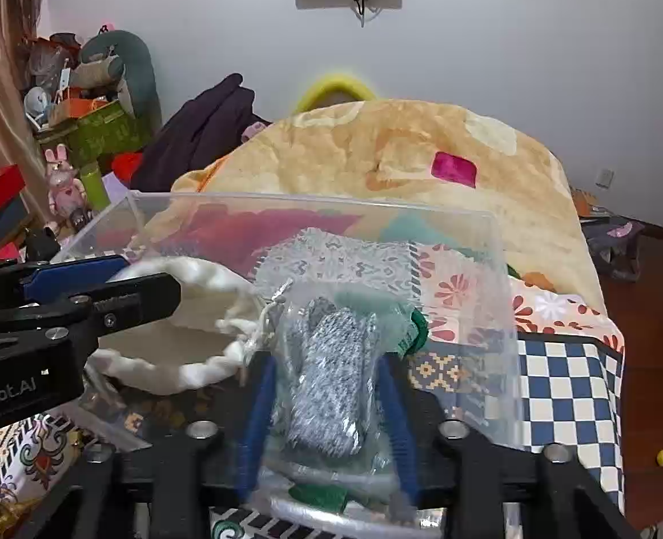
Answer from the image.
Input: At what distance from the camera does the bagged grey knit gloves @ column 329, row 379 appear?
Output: 119mm.
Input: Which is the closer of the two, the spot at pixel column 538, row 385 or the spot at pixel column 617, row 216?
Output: The spot at pixel column 538, row 385.
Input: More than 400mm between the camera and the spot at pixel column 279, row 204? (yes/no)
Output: No.
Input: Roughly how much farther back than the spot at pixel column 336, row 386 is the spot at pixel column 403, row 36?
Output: 1015mm.
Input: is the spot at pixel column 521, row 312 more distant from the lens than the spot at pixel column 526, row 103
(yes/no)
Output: No.
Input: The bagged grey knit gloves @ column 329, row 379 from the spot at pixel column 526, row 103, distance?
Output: 1516mm.
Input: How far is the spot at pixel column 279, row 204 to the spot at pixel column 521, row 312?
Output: 203mm.
